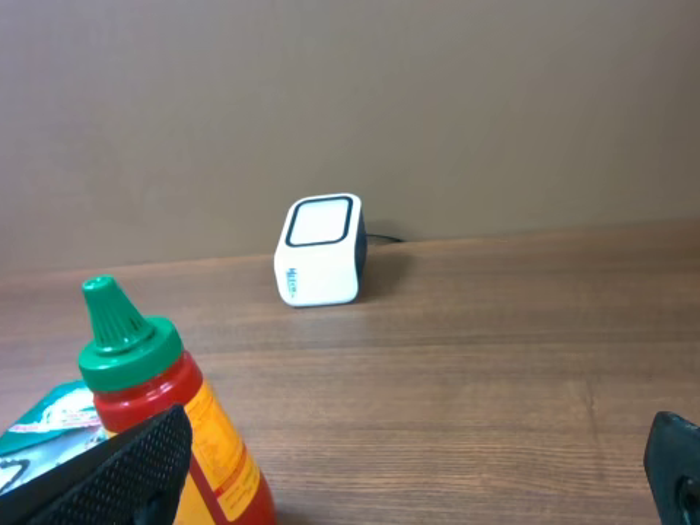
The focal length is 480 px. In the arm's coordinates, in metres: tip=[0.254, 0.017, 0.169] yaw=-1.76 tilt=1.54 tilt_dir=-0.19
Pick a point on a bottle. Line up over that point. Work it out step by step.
Bottle: pixel (142, 376)
Where the gripper would land: below the image
Gap right in the image ≈ -0.131 m
Gap up in the image ≈ 0.095 m
Image right, in the arm's axes = (cos(yaw), sin(yaw)) = (cos(-1.76), sin(-1.76)) = (-0.188, -0.982)
Image up, in the arm's axes = (-sin(yaw), cos(yaw)) = (0.982, -0.188)
Move = gap right · image right + gap up · image up = -0.131 · (-0.188, -0.982) + 0.095 · (0.982, -0.188) = (0.118, 0.111) m
New position = tip + move = (0.254, 0.017) + (0.118, 0.111) = (0.372, 0.128) m
Distance to move = √(0.118² + 0.111²) = 0.162 m
Lined up before moving (within 0.02 m)? 0.162 ≥ 0.02, so no
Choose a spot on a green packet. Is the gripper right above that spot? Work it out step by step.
Green packet: pixel (59, 430)
Where the gripper would land: below the image
Gap right in the image ≈ -0.304 m
Gap up in the image ≈ 0.197 m
Image right, in the arm's axes = (cos(yaw), sin(yaw)) = (cos(-1.76), sin(-1.76)) = (-0.188, -0.982)
Image up, in the arm's axes = (-sin(yaw), cos(yaw)) = (0.982, -0.188)
Move = gap right · image right + gap up · image up = -0.304 · (-0.188, -0.982) + 0.197 · (0.982, -0.188) = (0.251, 0.261) m
New position = tip + move = (0.254, 0.017) + (0.251, 0.261) = (0.505, 0.278) m
Distance to move = √(0.251² + 0.261²) = 0.362 m
Lined up (within 0.02 m)? 0.362 ≥ 0.02, so no
